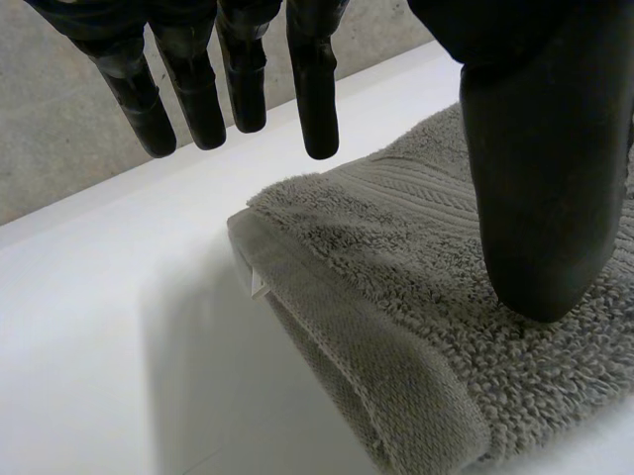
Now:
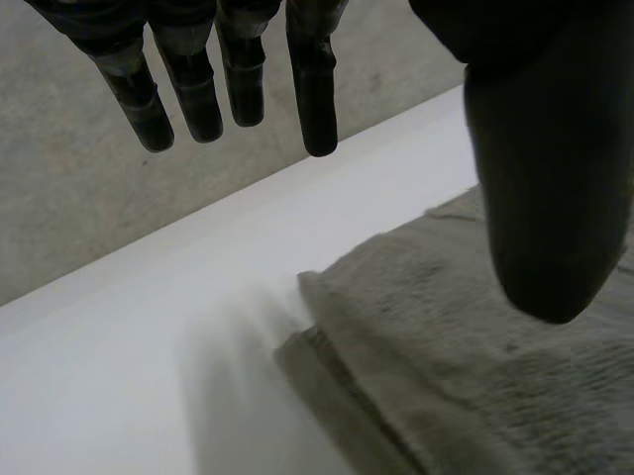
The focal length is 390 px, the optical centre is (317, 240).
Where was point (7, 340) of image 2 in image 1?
[38, 240]
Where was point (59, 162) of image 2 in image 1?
[75, 69]
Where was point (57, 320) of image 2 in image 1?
[89, 220]
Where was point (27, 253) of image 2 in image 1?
[41, 165]
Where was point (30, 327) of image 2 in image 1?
[59, 228]
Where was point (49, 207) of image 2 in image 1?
[64, 117]
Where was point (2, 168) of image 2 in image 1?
[14, 70]
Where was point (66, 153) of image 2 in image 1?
[82, 59]
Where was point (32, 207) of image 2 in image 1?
[46, 115]
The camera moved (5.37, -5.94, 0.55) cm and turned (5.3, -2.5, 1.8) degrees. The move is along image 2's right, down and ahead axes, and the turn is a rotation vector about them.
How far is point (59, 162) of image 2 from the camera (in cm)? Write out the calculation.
Same point in image 1: (75, 69)
Lens distortion: small
With the camera's turn undone = (75, 69) rotated by (-5.3, 2.5, -1.8) degrees = (101, 121)
Disparity in x = 101 - 59 = 42 px
Pixels from centre = 101 - 317 = -216 px
Depth = (focal length * move right - pixels from centre * move ahead) / disparity = (390 * 5.37 - (-216) * 0.55) / 42 = (2094.3 - (-118.8)) / 42 = 2213.1 / 42 = 52.7 cm
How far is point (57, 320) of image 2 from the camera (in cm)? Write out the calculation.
Same point in image 1: (89, 220)
Lens distortion: small
With the camera's turn undone = (89, 220) rotated by (-5.3, 2.5, -1.8) degrees = (111, 263)
Disparity in y = 263 - 320 = -57 px
Pixels from centre = 263 - 240 = 23 px
Depth = (focal length * move down - pixels from centre * move ahead) / disparity = (390 * (-5.94) - 23 * 0.55) / (-57) = (-2316.6 - 12.65) / (-57) = -2329.25 / (-57) = 40.9 cm
